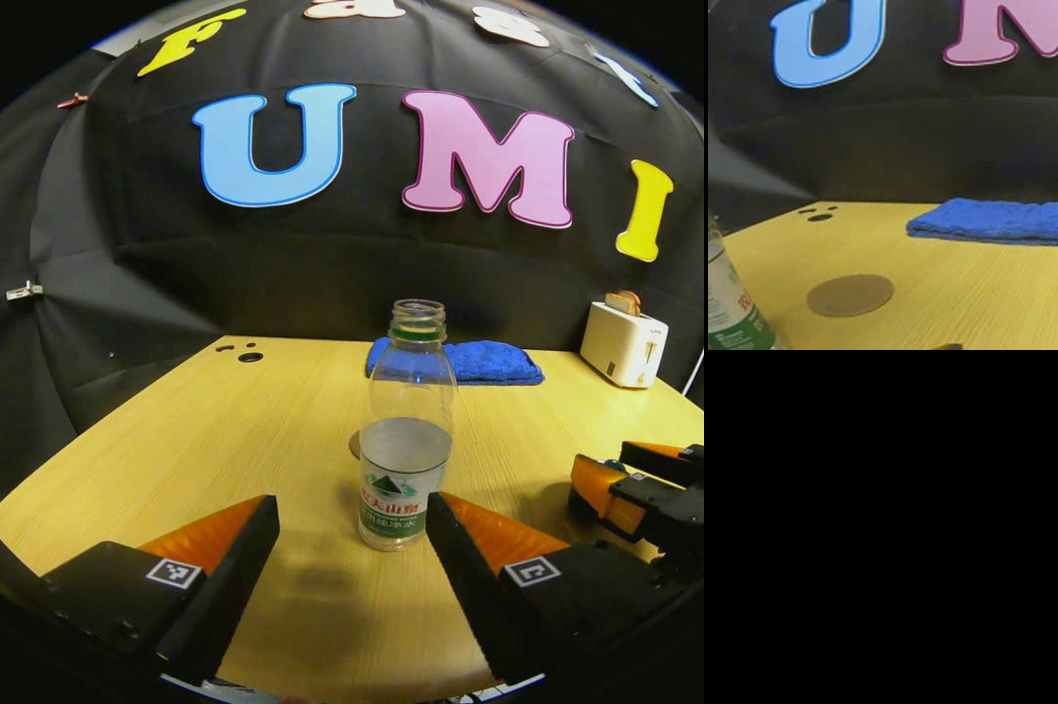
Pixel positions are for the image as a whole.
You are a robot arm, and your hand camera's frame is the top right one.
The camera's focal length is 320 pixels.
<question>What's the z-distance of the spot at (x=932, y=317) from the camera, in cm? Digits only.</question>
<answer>25.1</answer>
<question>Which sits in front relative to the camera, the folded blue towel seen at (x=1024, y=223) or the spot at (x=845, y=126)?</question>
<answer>folded blue towel seen at (x=1024, y=223)</answer>
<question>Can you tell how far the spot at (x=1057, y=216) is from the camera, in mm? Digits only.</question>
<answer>403</answer>
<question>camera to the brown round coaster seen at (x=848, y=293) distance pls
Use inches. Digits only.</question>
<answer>12.8</answer>
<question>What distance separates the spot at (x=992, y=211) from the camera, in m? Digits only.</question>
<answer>0.477</answer>
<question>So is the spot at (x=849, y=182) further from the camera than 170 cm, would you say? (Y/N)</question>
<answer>N</answer>
